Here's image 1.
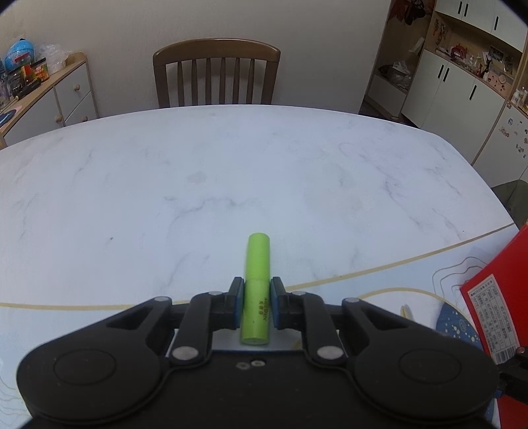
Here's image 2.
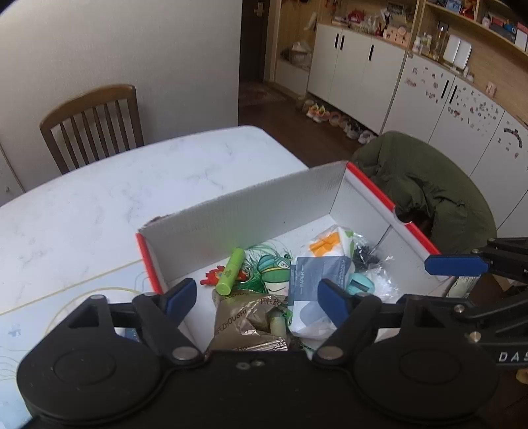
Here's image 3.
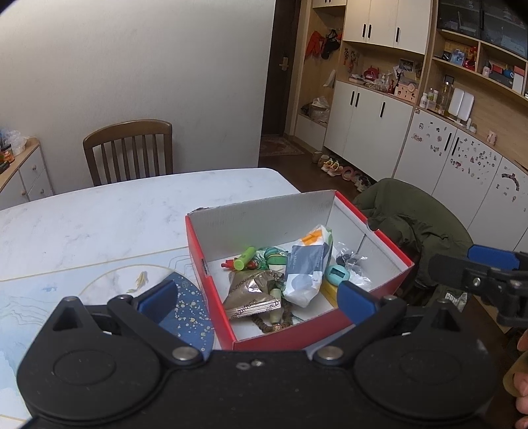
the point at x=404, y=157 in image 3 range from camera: 68.3 inches
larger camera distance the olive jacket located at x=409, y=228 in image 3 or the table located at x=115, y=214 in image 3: The olive jacket
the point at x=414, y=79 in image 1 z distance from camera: 69.5 inches
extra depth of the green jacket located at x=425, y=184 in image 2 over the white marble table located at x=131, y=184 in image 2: 6.1 inches
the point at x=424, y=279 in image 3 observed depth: 25.1 inches
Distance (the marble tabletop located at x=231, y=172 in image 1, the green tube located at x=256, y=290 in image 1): 5.7 inches
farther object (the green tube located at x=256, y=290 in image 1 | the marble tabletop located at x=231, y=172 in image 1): The marble tabletop
